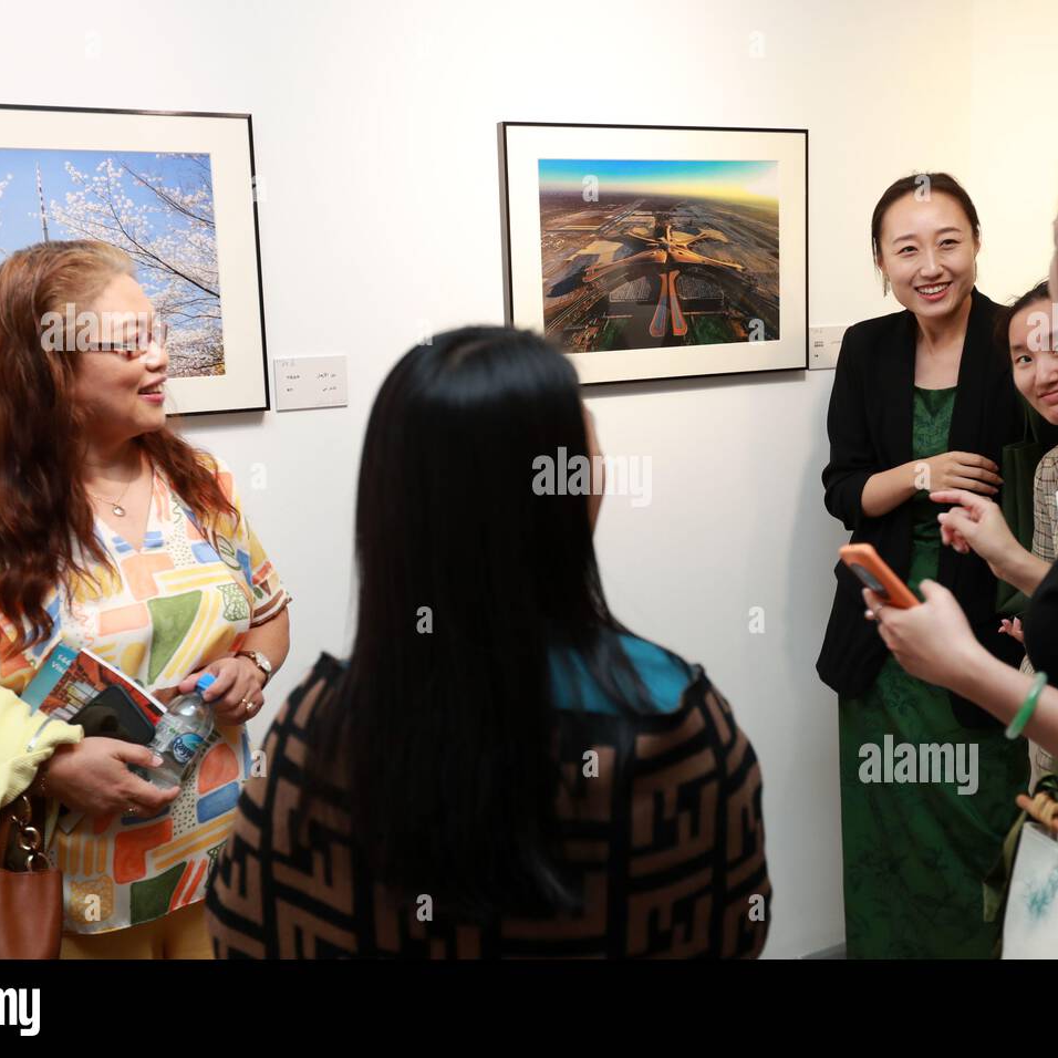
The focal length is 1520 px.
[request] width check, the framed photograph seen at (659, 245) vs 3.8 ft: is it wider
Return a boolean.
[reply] False
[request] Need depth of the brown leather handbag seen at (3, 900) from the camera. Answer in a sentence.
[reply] The distance from the camera to the brown leather handbag seen at (3, 900) is 5.6 ft.
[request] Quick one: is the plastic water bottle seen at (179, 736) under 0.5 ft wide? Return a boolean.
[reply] True
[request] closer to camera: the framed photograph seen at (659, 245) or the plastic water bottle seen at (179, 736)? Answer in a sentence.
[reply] In the comparison between the framed photograph seen at (659, 245) and the plastic water bottle seen at (179, 736), the closer to the camera is the plastic water bottle.
